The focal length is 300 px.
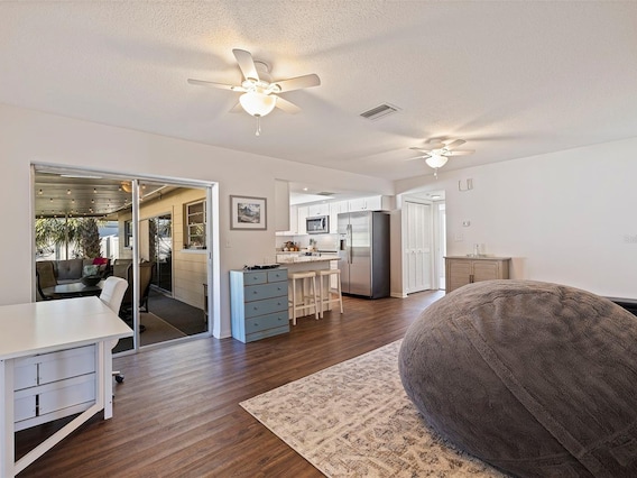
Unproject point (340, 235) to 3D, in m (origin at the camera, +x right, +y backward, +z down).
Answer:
(0.50, -7.34, -0.10)

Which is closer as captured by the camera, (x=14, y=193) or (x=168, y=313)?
(x=14, y=193)

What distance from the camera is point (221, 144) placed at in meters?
4.04

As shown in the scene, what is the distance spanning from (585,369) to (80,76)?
12.4 ft

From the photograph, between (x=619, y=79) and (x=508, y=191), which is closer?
(x=619, y=79)

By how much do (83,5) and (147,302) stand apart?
3.30 m

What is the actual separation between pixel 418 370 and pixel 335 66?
87.7 inches

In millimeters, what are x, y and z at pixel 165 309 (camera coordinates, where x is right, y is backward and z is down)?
(-2200, -4252, 1001)

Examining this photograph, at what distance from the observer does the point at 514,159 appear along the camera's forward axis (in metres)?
5.28

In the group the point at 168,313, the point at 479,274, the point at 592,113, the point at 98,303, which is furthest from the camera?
the point at 479,274

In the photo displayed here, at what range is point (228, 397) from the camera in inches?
99.0

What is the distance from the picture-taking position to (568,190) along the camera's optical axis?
4809 millimetres

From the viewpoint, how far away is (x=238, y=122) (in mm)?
3340

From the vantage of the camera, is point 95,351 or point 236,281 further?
point 236,281

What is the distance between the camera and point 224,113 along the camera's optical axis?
309 centimetres

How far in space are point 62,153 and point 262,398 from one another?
10.2ft

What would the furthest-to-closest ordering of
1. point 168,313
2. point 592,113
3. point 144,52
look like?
point 168,313
point 592,113
point 144,52

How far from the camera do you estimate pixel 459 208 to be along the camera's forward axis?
5.97 meters

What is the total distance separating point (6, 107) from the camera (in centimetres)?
271

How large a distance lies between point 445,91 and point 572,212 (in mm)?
3465

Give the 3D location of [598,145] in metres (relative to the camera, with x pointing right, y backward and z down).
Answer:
(3.97, -4.53, -1.34)

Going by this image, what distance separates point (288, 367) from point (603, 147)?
5.24 metres

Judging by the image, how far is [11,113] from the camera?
2733 mm
